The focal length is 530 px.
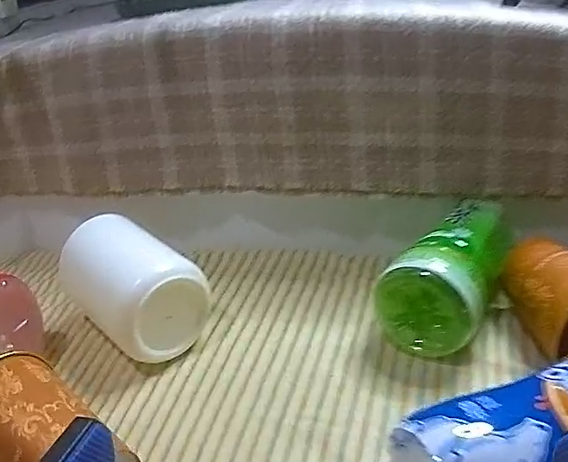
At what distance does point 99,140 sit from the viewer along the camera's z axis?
402mm

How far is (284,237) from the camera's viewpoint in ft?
1.395

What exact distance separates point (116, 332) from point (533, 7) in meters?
0.378

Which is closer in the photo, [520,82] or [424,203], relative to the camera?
[520,82]

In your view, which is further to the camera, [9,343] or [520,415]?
[9,343]

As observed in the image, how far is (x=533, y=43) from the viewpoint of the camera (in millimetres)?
306

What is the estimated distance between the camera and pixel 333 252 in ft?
1.386

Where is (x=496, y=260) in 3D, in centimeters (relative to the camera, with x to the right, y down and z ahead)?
(13.9, 1.9, 32.8)

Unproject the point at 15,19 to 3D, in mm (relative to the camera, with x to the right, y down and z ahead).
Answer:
(-376, -296, 627)

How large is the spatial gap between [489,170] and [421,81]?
3.20 inches

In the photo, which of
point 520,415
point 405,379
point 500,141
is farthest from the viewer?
point 500,141

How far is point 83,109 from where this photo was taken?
391 mm

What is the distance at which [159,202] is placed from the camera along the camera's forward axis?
42.7cm

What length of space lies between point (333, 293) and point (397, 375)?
3.70 inches

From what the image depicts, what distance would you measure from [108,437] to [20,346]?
0.248 meters

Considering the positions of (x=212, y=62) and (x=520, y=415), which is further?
(x=212, y=62)

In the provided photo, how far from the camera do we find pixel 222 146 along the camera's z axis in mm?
388

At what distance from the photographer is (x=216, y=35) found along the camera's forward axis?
1.138 ft

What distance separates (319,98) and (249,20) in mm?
73

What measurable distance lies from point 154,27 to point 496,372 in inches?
12.99

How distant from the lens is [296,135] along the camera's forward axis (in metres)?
0.373

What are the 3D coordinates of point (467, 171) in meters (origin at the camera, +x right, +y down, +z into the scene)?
(0.130, -0.043, 0.360)

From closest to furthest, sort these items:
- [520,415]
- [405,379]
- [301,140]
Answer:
1. [520,415]
2. [405,379]
3. [301,140]
